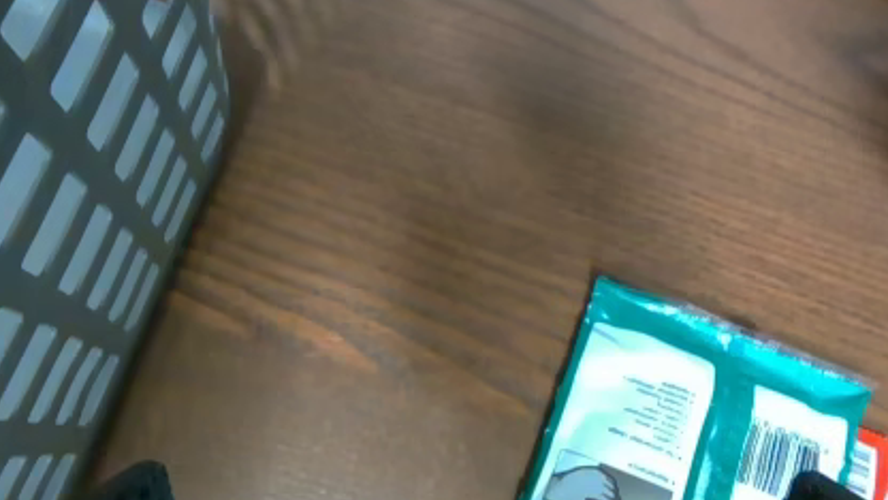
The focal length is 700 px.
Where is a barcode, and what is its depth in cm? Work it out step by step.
Pixel: (778, 451)
Endpoints: (768, 494), (789, 433)
Span in pixels = √((789 - 768)² + (494 - 433)²) = 65 px
Actual span ≈ 2.8 cm
Depth = focal length × actual span / span in pixels = 700 × 2.8 / 65 = 30.2 cm
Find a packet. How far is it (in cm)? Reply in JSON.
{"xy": [699, 413], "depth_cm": 30.7}
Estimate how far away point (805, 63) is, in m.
0.389
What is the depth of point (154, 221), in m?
0.240
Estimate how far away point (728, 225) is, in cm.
35.3
